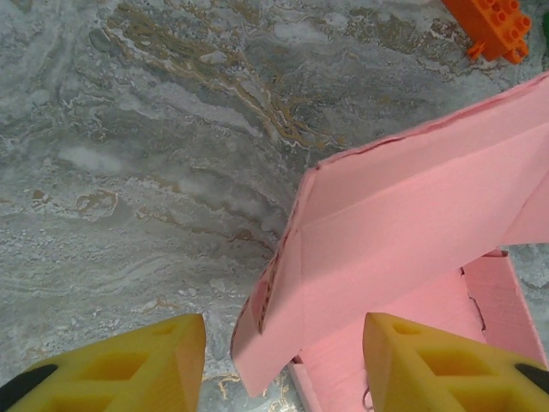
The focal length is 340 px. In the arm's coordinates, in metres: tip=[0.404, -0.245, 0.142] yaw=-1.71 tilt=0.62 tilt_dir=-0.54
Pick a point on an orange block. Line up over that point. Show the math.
Orange block: at (496, 25)
Spot straight below the gripper: (232, 285)
Gap right in the image ≈ 0.192 m
Gap up in the image ≈ 0.187 m
Image right, in the arm's axes = (cos(yaw), sin(yaw)) = (cos(-1.71), sin(-1.71)) = (-0.139, -0.990)
Image up, in the arm's axes = (-sin(yaw), cos(yaw)) = (0.990, -0.139)
Move = gap right × image right + gap up × image up = 0.192 × (-0.139, -0.990) + 0.187 × (0.990, -0.139) = (0.158, -0.216) m
Target = tip + move = (0.404, -0.245) + (0.158, -0.216) = (0.562, -0.461) m
Distance to move = √(0.158² + (-0.216)²) = 0.268 m
Lined up before moving (within 0.02 m)? 0.268 ≥ 0.02, so no
